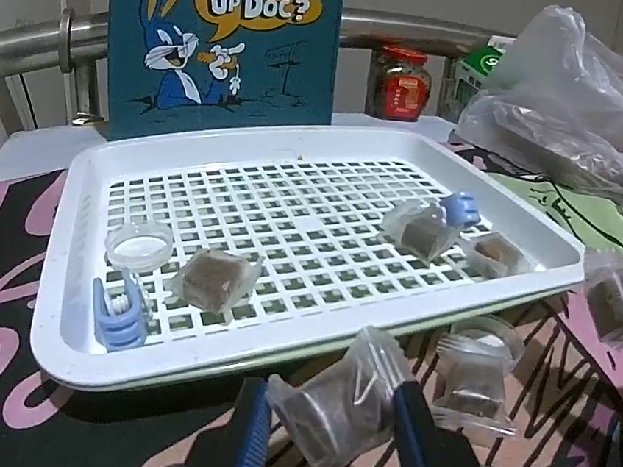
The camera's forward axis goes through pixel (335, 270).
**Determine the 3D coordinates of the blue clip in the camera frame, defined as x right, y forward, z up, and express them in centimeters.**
(-9.0, 17.9, -1.9)

